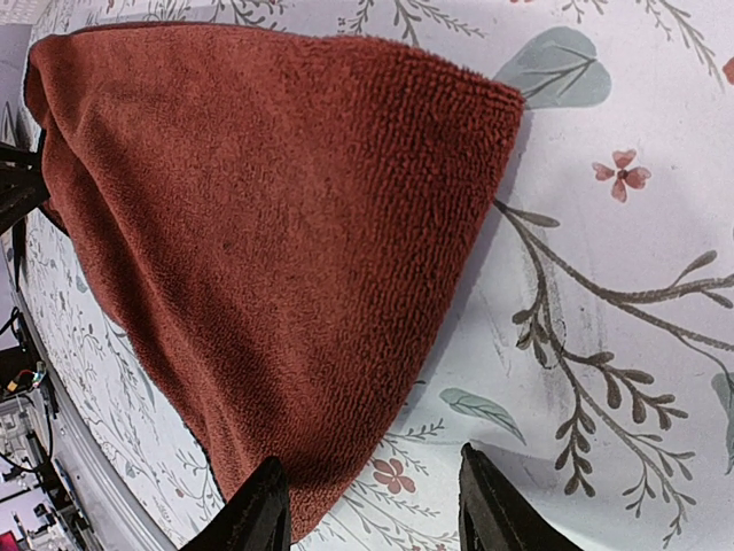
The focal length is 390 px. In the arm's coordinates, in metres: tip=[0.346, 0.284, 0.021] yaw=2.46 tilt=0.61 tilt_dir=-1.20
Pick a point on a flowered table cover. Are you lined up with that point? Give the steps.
Flowered table cover: at (582, 361)
Going straight down, the gripper lands at: (399, 447)
Gap right in the image ≈ 0.046 m
Gap up in the image ≈ 0.034 m
Image right, in the arm's axes = (cos(yaw), sin(yaw)) = (cos(2.46), sin(2.46)) = (-0.777, 0.630)
Image up, in the arm's axes = (-sin(yaw), cos(yaw)) = (-0.630, -0.777)
Move = gap right * image right + gap up * image up = 0.046 * (-0.777, 0.630) + 0.034 * (-0.630, -0.777) = (-0.057, 0.003) m
Goal = tip + move = (0.346, 0.284) + (-0.057, 0.003) = (0.289, 0.287) m
Distance to move = sqrt((-0.057)^2 + 0.003^2) = 0.057 m
Lined up (within 0.02 m)? 0.057 >= 0.02, so no
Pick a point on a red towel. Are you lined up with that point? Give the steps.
Red towel: at (271, 195)
Going straight down, the gripper lands at: (399, 447)
Gap right in the image ≈ -0.030 m
Gap up in the image ≈ 0.071 m
Image right, in the arm's axes = (cos(yaw), sin(yaw)) = (cos(2.46), sin(2.46)) = (-0.777, 0.630)
Image up, in the arm's axes = (-sin(yaw), cos(yaw)) = (-0.630, -0.777)
Move = gap right * image right + gap up * image up = -0.030 * (-0.777, 0.630) + 0.071 * (-0.630, -0.777) = (-0.021, -0.074) m
Goal = tip + move = (0.346, 0.284) + (-0.021, -0.074) = (0.325, 0.210) m
Distance to move = sqrt((-0.021)^2 + (-0.074)^2) = 0.077 m
Lined up (within 0.02 m)? 0.077 >= 0.02, so no
